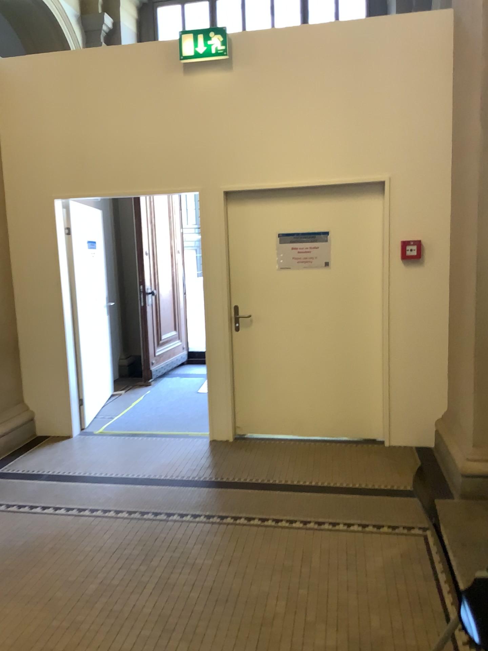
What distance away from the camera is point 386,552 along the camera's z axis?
271cm

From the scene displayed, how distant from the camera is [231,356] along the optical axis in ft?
14.4

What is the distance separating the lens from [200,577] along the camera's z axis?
256 centimetres

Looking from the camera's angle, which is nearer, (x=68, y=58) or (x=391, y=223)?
(x=391, y=223)

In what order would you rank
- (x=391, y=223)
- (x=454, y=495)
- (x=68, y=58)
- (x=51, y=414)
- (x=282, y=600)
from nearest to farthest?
(x=282, y=600), (x=454, y=495), (x=391, y=223), (x=68, y=58), (x=51, y=414)

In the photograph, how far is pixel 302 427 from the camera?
4.39m

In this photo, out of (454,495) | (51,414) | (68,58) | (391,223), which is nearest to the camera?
(454,495)

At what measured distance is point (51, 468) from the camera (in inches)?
154

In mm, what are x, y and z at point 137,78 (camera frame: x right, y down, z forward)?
(-813, -1842, 4152)

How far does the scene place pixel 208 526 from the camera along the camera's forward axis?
3.04 meters

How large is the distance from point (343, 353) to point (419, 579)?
6.54 ft

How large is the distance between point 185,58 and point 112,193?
3.80 feet

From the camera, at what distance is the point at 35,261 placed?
14.7 ft

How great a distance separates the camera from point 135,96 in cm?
417

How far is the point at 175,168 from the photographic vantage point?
4172mm

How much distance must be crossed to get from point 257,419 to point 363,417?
2.82 feet

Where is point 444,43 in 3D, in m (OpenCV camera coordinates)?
(1.40, -1.91, 3.74)

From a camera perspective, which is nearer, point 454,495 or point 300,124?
point 454,495

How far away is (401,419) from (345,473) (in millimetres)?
744

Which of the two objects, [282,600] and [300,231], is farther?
[300,231]

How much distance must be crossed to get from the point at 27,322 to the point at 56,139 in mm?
1528

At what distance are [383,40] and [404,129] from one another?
628mm

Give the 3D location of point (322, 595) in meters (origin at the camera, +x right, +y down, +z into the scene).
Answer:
(0.35, 1.23, 2.40)
